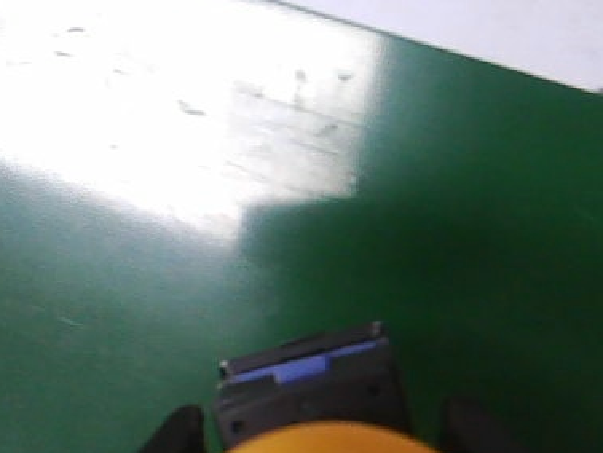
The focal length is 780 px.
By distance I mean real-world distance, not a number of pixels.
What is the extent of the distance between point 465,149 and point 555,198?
2.5 cm

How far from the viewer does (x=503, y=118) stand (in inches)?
7.45

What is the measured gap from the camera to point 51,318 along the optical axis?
19.2cm

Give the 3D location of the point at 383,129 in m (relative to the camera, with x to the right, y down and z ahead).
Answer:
(0.020, -0.023, 0.190)

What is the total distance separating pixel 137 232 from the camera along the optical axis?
19.1cm

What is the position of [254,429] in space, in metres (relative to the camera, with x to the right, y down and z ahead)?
(-0.007, 0.029, 0.110)

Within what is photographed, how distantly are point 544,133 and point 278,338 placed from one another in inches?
3.21

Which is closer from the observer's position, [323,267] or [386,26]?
[323,267]

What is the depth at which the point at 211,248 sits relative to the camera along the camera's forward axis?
0.627 ft

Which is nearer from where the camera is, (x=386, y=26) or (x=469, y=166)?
(x=469, y=166)

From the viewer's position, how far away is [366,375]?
111mm

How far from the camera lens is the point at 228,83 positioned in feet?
0.625

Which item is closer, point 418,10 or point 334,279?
point 334,279

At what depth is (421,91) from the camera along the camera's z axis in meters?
0.190

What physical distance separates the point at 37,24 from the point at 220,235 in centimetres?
6.6

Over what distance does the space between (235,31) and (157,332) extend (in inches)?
2.95

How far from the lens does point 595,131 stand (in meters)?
0.189

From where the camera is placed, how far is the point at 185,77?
19.1 cm

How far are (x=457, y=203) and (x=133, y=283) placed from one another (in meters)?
0.081

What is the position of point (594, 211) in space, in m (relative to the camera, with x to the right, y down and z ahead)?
(0.071, -0.004, 0.189)

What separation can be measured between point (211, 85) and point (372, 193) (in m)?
0.047
